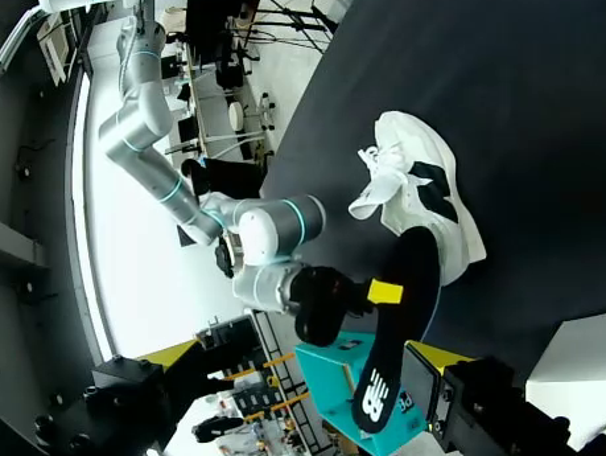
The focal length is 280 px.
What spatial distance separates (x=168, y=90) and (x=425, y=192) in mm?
4633

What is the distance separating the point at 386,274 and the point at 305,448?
3329 mm

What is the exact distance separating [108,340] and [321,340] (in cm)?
344.0

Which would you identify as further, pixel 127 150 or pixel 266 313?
pixel 266 313

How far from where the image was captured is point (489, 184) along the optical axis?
0.33 meters

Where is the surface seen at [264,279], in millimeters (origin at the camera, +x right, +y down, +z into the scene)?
(-70, 93, 498)

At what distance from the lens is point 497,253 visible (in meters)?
0.34

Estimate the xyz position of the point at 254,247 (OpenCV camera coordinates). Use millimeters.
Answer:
(-96, 39, 540)

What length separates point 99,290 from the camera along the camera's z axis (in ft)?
8.84

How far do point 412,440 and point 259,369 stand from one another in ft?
5.38

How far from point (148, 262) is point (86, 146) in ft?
6.93

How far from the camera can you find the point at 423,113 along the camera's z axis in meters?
0.40

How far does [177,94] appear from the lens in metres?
3.70

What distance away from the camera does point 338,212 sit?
2.376ft

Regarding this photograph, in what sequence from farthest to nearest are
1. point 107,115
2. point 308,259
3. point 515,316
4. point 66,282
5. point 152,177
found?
point 107,115
point 66,282
point 308,259
point 152,177
point 515,316

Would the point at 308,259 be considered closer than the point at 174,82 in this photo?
Yes

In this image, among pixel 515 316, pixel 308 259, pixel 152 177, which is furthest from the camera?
pixel 308 259

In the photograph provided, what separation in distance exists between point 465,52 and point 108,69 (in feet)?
18.06

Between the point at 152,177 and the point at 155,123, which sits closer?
the point at 155,123

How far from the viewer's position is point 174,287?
9.987 ft

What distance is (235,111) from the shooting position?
8.871 ft

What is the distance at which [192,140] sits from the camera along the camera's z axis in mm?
3292

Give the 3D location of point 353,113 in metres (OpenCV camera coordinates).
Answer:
(0.108, -0.250, 0.562)
